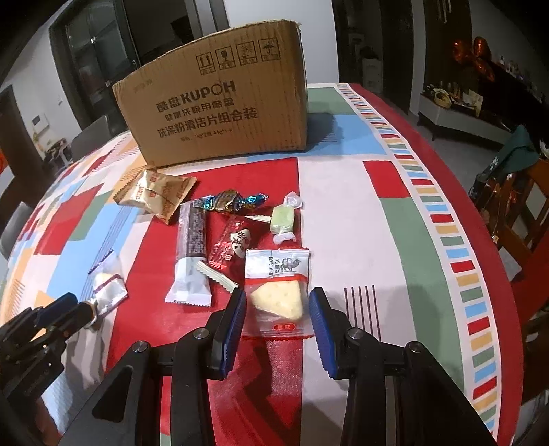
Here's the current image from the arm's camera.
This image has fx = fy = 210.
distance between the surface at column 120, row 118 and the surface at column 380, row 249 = 2.077 m
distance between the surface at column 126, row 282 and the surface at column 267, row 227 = 0.142 m
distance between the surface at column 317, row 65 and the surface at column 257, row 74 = 1.206 m
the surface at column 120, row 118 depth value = 1.233 m
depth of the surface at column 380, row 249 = 0.142 m
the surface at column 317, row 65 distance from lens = 0.946 m
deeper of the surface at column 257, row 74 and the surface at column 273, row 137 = the surface at column 273, row 137
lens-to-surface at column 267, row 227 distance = 0.166 m
